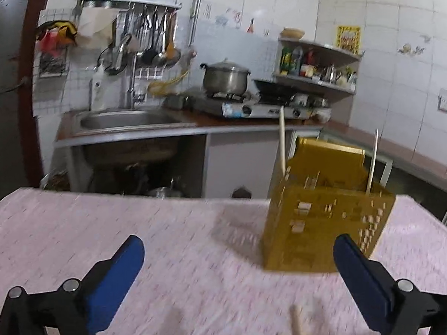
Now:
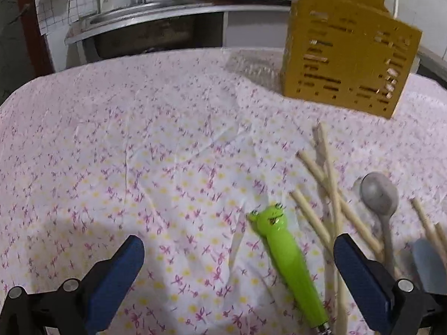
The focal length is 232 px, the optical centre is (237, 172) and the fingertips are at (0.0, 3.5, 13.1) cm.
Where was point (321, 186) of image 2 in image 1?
out of view
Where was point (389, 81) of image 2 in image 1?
[364, 240]
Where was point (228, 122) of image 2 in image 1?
[218, 310]
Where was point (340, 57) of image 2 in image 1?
[317, 238]
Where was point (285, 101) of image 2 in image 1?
[266, 278]
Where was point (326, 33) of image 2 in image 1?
[307, 221]
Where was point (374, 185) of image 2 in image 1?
out of view
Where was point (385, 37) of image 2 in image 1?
[361, 213]
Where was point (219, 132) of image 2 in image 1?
[211, 320]
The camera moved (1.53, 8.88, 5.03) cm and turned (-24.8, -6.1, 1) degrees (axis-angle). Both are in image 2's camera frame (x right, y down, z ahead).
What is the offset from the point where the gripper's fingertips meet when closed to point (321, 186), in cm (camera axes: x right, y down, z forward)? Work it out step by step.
Match in image 1: out of view, so can't triangulate
Depth ≈ 17.1 cm
Right of the camera ≈ 6.6 cm
Down from the camera ≈ 1.0 cm
From the fingertips = (right, down, depth) - fingertips = (6.6, 1.0, 17.1) - (0.0, 3.5, 13.1) = (6.6, -2.5, 4.0) cm
Between the fingers? no
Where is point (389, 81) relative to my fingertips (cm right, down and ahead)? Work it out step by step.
Match in image 1: (364, 240)
Lens distortion: too large to triangulate
Depth ≈ 21.7 cm
Right of the camera ≈ 18.3 cm
Down from the camera ≈ -11.0 cm
From the fingertips = (right, down, depth) - fingertips = (18.3, -11.0, 21.7) - (0.0, 3.5, 13.1) = (18.3, -14.5, 8.6) cm
Between the fingers? no
